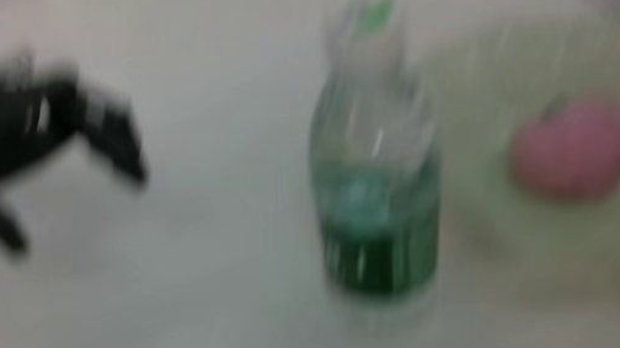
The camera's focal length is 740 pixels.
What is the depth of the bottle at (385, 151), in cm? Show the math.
True size ≈ 5.5 cm
Opposite edges: (310, 161), (435, 146)
Apparent size = √((435 − 310)² + (161 − 146)²) = 126 px
Depth = focal length × true size / apparent size = 740 × 5.5 / 126 = 32.3 cm
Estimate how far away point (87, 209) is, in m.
0.51
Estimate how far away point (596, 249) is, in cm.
41.5
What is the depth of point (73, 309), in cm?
43.8
